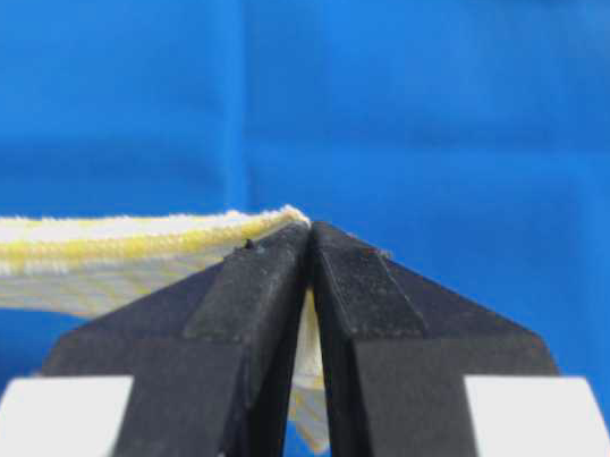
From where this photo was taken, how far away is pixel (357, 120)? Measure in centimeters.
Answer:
about 36.8 cm
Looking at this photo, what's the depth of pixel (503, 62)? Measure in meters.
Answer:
about 0.400 m
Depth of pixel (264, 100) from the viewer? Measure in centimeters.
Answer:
about 36.4 cm
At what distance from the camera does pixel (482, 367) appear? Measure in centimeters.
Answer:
about 8.9 cm
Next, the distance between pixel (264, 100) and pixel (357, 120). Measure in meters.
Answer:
about 0.048 m
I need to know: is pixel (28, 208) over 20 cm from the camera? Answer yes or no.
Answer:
yes
